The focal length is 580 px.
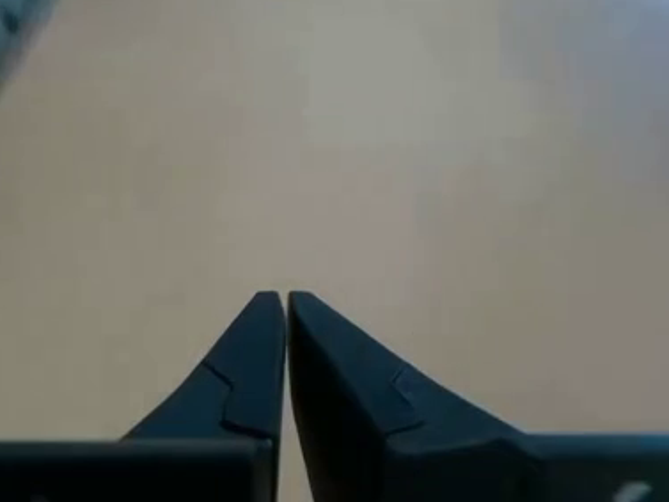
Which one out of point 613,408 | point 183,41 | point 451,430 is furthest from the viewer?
point 183,41

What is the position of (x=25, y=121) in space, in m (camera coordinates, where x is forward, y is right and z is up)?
(0.344, -0.199, 0.084)

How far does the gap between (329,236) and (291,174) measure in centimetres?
4.7

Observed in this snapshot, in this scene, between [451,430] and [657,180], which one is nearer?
[451,430]

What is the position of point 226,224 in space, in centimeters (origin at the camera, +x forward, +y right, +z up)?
(28.5, -5.5, 1.3)

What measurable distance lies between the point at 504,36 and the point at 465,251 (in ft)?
0.59

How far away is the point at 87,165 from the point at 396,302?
19.1 centimetres

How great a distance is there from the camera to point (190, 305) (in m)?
0.26

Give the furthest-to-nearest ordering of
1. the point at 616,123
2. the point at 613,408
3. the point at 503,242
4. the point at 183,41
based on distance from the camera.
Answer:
1. the point at 183,41
2. the point at 616,123
3. the point at 503,242
4. the point at 613,408

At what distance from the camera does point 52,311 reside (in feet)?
0.83

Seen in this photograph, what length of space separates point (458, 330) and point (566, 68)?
0.640 feet

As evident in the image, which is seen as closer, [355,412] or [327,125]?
[355,412]

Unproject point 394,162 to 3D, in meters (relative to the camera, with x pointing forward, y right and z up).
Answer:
(0.310, 0.030, 0.047)

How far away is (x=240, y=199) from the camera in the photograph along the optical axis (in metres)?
0.30

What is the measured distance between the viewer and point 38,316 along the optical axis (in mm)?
252

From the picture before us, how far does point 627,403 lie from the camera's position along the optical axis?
22.9 centimetres

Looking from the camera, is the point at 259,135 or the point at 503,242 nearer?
the point at 503,242

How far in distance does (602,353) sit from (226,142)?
0.21m

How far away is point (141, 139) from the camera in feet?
1.08

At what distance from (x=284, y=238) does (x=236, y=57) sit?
0.538 feet

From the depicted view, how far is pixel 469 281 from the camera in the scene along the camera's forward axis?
0.861 ft

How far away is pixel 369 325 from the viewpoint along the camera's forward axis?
0.25 metres

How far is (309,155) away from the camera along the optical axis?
315 mm
